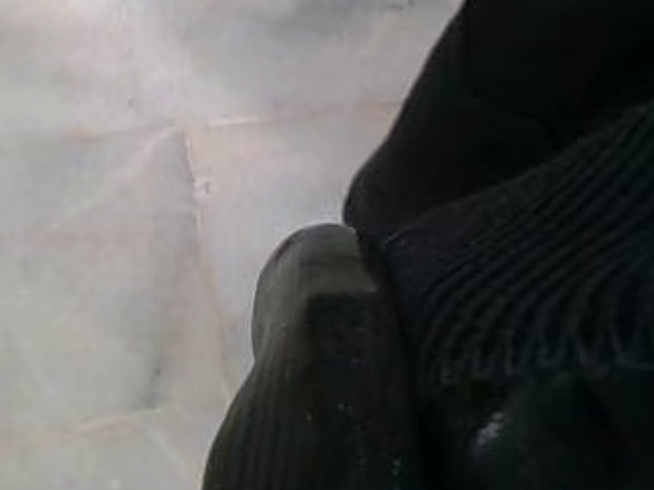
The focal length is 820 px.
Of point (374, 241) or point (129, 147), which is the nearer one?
point (374, 241)

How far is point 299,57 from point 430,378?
72.0 centimetres

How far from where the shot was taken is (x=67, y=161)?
0.715 metres

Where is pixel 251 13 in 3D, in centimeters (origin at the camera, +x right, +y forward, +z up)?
(-7.2, 76.2, 22.1)

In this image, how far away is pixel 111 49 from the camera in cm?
73.8

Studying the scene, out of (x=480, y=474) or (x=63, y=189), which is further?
(x=63, y=189)

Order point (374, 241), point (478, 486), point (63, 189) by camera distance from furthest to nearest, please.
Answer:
point (63, 189) > point (374, 241) > point (478, 486)

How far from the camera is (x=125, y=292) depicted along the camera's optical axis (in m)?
0.701

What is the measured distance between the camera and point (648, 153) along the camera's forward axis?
68mm

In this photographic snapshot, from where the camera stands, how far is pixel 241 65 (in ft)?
2.464

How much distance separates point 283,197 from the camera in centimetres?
73.2

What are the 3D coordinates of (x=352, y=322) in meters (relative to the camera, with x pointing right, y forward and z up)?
(0.002, 0.066, -0.006)

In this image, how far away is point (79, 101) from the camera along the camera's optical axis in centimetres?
72.6

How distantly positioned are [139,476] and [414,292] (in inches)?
25.78

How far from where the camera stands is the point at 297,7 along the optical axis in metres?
0.769

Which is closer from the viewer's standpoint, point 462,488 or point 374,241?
point 462,488

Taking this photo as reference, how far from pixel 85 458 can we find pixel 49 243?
0.183 m

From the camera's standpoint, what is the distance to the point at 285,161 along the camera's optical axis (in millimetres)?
739

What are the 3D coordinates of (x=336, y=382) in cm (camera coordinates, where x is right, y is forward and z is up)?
(0.1, 6.1, -1.0)

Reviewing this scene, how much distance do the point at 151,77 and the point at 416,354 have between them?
71.1 centimetres

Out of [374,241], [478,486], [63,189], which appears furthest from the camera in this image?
[63,189]

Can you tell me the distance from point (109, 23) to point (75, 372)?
0.318 m

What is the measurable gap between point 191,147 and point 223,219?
0.239 feet
